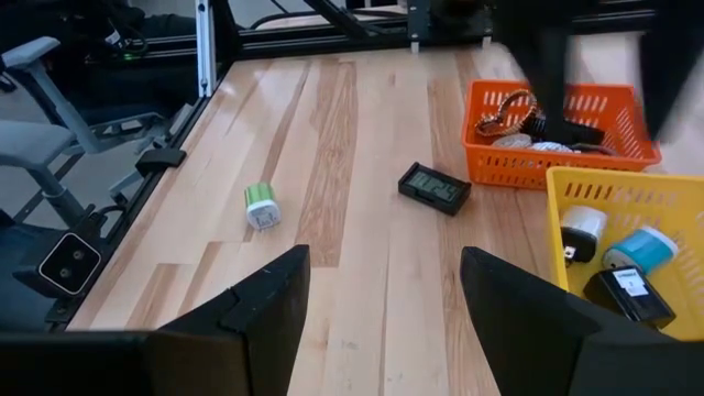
**The black adapter at 619,289 and the small black clock at 426,185: which of them is farther from the lens?**
Farther: the small black clock

**Give me the direct distance from the red basket at 602,106 to the small black clock at 426,185.**
About 19.2 centimetres apart.

